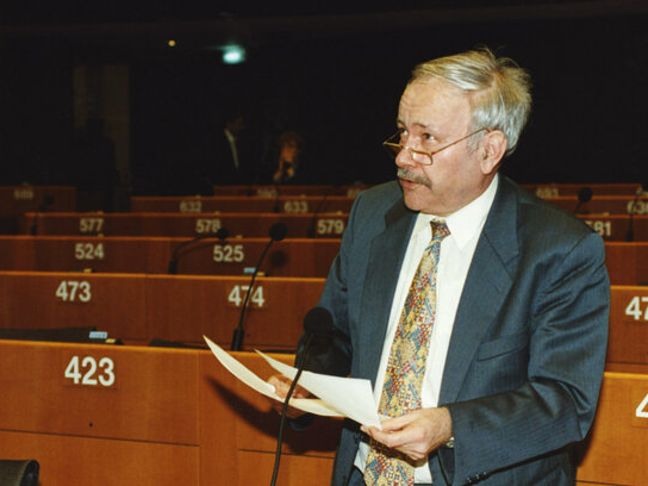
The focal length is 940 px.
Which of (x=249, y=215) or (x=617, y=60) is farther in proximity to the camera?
(x=617, y=60)

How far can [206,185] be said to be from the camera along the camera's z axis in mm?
10470

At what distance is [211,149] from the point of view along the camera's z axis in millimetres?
15174

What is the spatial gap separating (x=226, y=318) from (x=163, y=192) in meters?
9.44

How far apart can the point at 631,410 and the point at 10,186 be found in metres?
10.8

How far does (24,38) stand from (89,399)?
8.94m

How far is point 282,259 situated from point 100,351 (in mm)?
3099

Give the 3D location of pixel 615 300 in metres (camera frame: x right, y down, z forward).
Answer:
(1.28, 0.25, 4.14)

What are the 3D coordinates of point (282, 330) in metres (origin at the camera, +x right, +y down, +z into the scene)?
(-0.21, 0.44, 4.77)

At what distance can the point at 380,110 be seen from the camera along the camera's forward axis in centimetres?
1523

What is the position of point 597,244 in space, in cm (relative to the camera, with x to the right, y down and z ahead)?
(48, 0, 165)

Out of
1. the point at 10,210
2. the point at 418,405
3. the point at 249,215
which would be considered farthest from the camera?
the point at 10,210

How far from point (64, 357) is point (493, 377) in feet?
6.15

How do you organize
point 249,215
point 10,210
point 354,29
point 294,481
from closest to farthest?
point 294,481 → point 249,215 → point 10,210 → point 354,29

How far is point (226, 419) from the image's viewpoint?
2952 millimetres

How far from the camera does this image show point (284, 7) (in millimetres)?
11955

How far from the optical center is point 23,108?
12.4 meters

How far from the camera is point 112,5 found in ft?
35.4

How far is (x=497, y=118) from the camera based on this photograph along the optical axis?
1701 mm

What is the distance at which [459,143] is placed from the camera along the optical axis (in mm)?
1676

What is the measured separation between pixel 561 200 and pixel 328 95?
23.7 feet

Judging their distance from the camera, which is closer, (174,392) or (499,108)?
(499,108)

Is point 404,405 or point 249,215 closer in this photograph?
point 404,405
